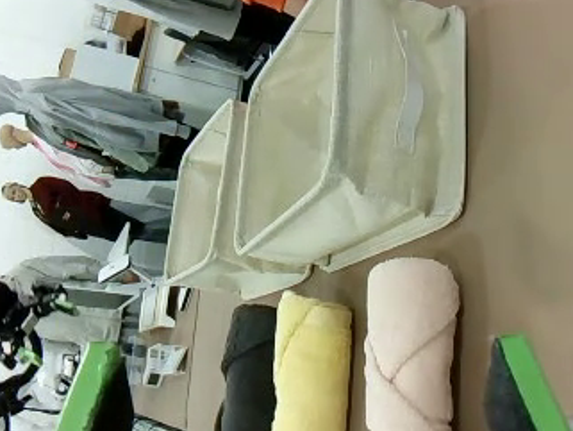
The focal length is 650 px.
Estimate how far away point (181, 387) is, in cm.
209.5
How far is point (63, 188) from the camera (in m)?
5.099
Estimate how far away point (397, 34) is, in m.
0.557
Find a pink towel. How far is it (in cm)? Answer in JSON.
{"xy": [407, 397], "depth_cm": 45.9}
